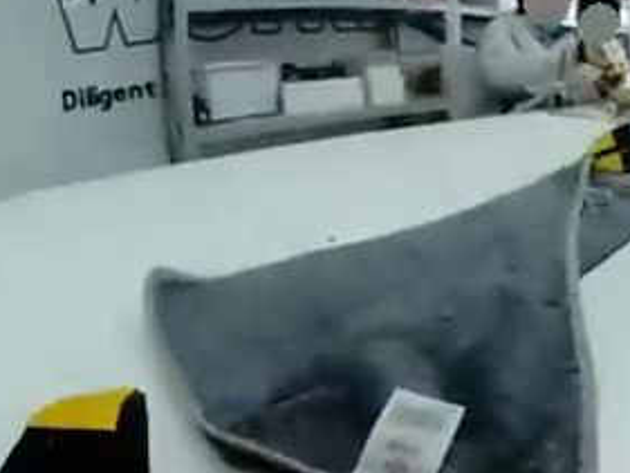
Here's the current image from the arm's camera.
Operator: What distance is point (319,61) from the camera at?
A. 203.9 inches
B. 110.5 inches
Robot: B
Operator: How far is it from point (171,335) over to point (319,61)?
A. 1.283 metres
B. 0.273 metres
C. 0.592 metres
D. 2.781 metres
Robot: D
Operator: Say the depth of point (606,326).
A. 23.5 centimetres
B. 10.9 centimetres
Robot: A
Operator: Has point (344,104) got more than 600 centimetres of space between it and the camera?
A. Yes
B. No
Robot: B
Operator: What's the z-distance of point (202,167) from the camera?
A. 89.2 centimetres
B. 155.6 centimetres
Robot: A
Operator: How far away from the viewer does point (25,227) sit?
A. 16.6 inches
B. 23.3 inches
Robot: B
